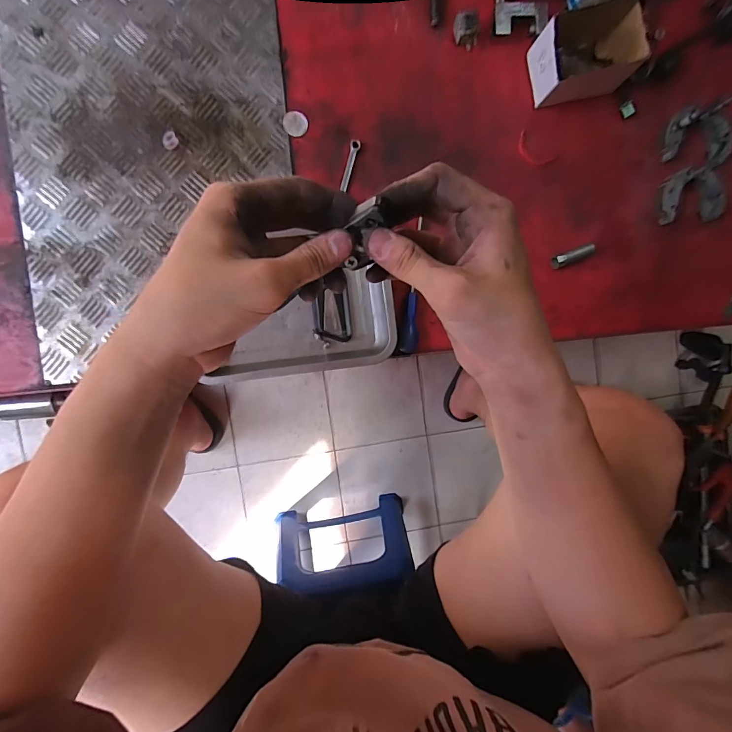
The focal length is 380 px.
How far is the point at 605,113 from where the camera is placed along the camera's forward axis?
0.652 meters

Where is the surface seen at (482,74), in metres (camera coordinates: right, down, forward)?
(0.184, -0.462, 0.628)

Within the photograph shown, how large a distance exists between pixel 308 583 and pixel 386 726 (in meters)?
0.327

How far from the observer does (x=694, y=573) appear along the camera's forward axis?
2.727 ft

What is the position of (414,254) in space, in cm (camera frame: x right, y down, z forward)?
(2.5, -5.8, 20.5)

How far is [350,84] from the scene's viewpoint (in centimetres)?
61.2

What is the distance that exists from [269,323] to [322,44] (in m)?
0.434

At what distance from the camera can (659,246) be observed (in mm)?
657

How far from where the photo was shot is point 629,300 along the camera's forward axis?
0.657 meters

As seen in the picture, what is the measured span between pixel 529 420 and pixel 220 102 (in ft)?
2.108

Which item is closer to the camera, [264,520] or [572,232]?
[572,232]

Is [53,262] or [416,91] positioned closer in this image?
[53,262]

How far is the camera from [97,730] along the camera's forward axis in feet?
0.701

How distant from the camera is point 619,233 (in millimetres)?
653

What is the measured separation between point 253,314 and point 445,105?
613 mm

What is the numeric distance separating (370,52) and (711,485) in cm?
105.2

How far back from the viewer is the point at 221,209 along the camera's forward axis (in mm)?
193

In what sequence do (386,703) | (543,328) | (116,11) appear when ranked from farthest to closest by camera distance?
(116,11) → (386,703) → (543,328)

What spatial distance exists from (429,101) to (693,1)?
17.74 inches

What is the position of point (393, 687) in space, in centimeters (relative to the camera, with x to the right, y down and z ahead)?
(2.1, 25.3, 29.4)

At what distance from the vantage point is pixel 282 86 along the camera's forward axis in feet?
1.954

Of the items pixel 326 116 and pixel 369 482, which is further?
pixel 369 482

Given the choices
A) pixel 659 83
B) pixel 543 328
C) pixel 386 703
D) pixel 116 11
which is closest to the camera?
pixel 543 328
